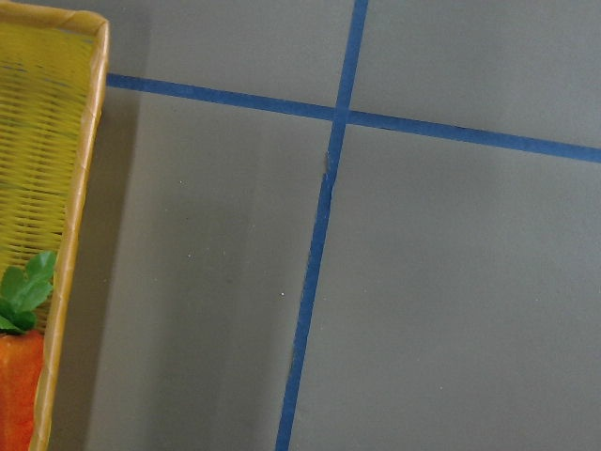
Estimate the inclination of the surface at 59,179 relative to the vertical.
84 deg

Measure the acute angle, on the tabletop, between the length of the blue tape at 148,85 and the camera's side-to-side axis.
9 deg

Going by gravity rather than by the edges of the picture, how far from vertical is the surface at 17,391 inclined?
74 deg

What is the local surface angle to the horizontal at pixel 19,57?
65 deg

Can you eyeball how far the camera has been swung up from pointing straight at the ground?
4 deg

